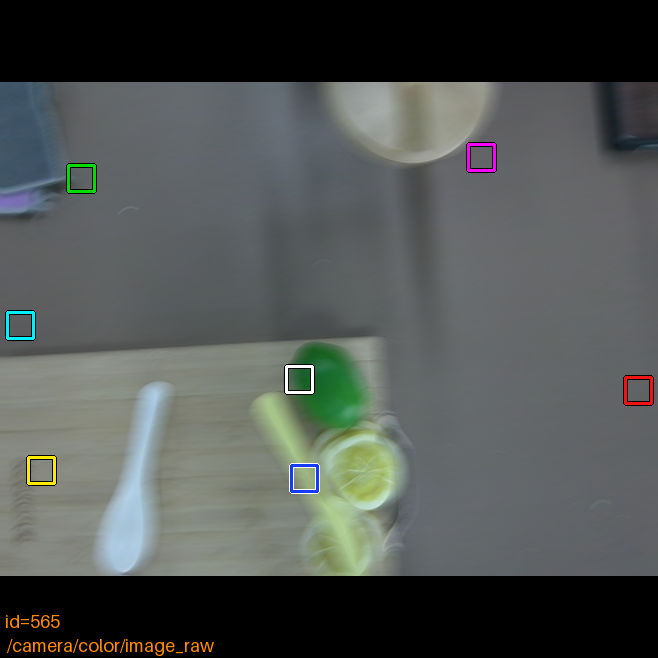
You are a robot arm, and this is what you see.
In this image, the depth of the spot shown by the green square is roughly 0.437 m.
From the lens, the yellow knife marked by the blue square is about 0.387 m away.
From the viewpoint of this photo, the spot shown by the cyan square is 0.428 m away.
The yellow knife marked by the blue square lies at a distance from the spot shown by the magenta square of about 0.320 m.
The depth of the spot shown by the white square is 0.361 m.
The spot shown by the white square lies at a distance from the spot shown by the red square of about 0.292 m.
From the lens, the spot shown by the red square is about 0.407 m away.
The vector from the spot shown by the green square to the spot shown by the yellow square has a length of 0.262 m.
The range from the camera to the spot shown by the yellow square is 0.403 m.
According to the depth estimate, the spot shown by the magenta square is 0.429 m from the camera.
